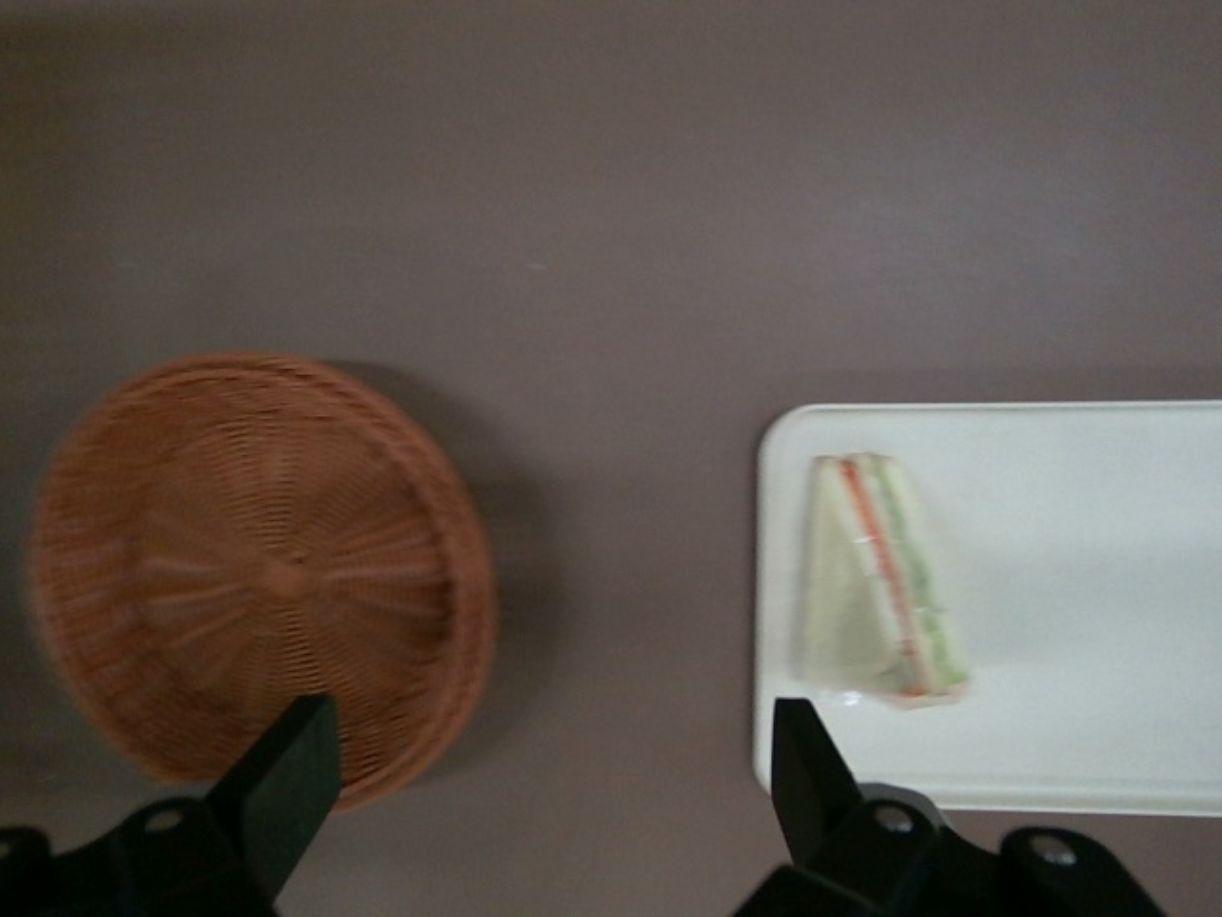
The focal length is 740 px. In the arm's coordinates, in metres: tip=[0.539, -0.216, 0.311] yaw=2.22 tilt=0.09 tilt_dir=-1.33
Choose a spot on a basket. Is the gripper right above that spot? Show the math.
Basket: pixel (251, 574)
Spot straight below the gripper: (635, 487)
Offset right in the picture: about -0.254 m
Offset up in the picture: about -0.056 m
Picture right, in the arm's axes = (cos(yaw), sin(yaw)) = (cos(2.22), sin(2.22)) = (-0.605, 0.797)
Picture up, in the arm's axes = (-sin(yaw), cos(yaw)) = (-0.797, -0.605)
Move = offset right * picture right + offset up * picture up = -0.254 * (-0.605, 0.797) + (-0.056) * (-0.797, -0.605) = (0.198, -0.169) m
New position = tip + move = (0.539, -0.216) + (0.198, -0.169) = (0.737, -0.385) m
Length of the move = sqrt(0.198^2 + (-0.169)^2) = 0.260 m
Lined up (within 0.02 m)? 0.260 >= 0.02, so no
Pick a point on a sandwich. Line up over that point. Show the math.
Sandwich: pixel (883, 583)
Spot straight below the gripper: (635, 487)
Offset right in the picture: about 0.138 m
Offset up in the picture: about -0.043 m
Picture right, in the arm's axes = (cos(yaw), sin(yaw)) = (cos(2.22), sin(2.22)) = (-0.605, 0.797)
Picture up, in the arm's axes = (-sin(yaw), cos(yaw)) = (-0.797, -0.605)
Move = offset right * picture right + offset up * picture up = 0.138 * (-0.605, 0.797) + (-0.043) * (-0.797, -0.605) = (-0.049, 0.136) m
New position = tip + move = (0.539, -0.216) + (-0.049, 0.136) = (0.490, -0.080) m
Length of the move = sqrt((-0.049)^2 + 0.136^2) = 0.145 m
Lined up before the move (within 0.02 m)? 0.145 >= 0.02, so no
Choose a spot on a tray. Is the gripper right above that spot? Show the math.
Tray: pixel (1108, 574)
Spot straight below the gripper: (635, 487)
Offset right in the picture: about 0.292 m
Offset up in the picture: about -0.055 m
Picture right, in the arm's axes = (cos(yaw), sin(yaw)) = (cos(2.22), sin(2.22)) = (-0.605, 0.797)
Picture up, in the arm's axes = (-sin(yaw), cos(yaw)) = (-0.797, -0.605)
Move = offset right * picture right + offset up * picture up = 0.292 * (-0.605, 0.797) + (-0.055) * (-0.797, -0.605) = (-0.133, 0.266) m
New position = tip + move = (0.539, -0.216) + (-0.133, 0.266) = (0.406, 0.050) m
Length of the move = sqrt((-0.133)^2 + 0.266^2) = 0.297 m
Lined up (within 0.02 m)? 0.297 >= 0.02, so no
